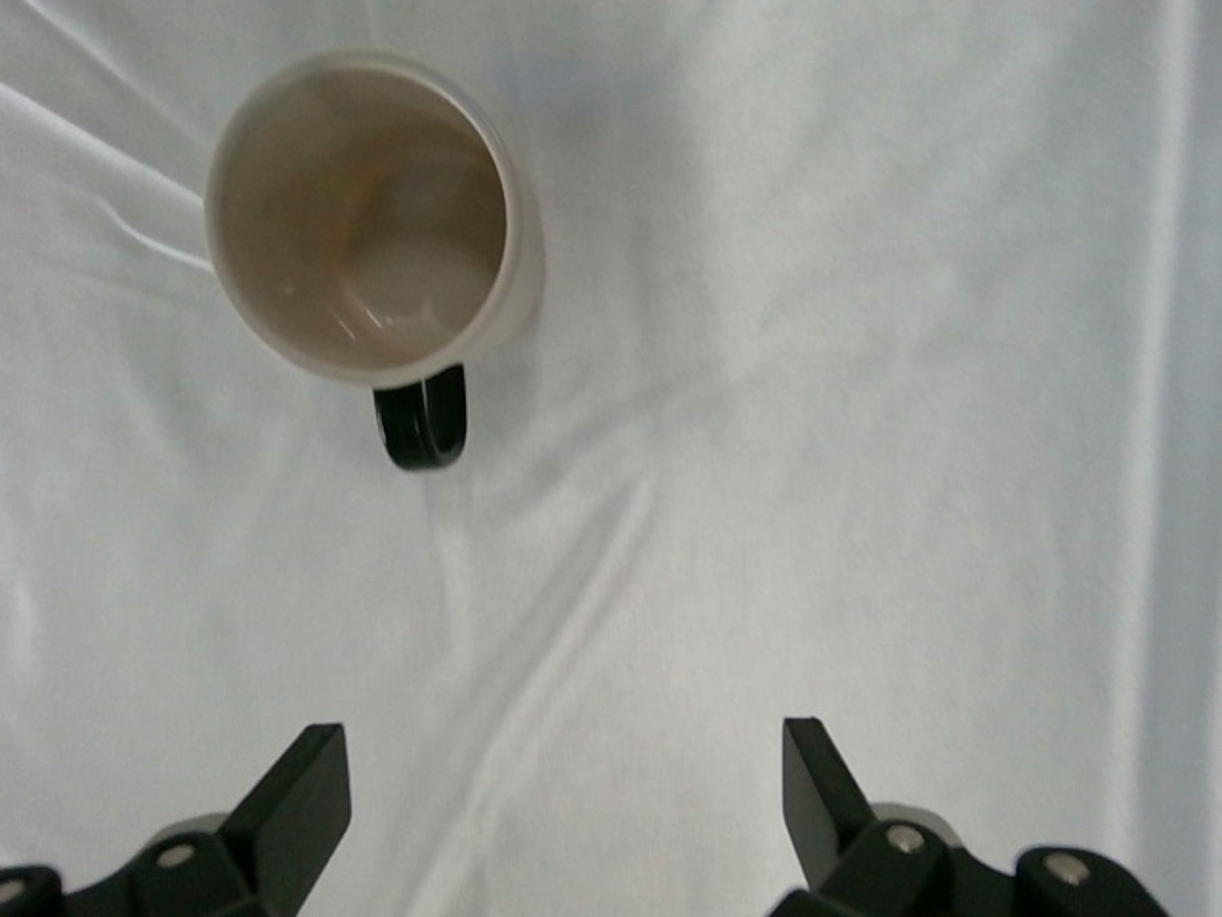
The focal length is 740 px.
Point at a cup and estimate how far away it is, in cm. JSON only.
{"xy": [375, 239], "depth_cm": 28.4}
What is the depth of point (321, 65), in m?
0.216
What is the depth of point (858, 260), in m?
0.285
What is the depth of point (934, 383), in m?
0.291
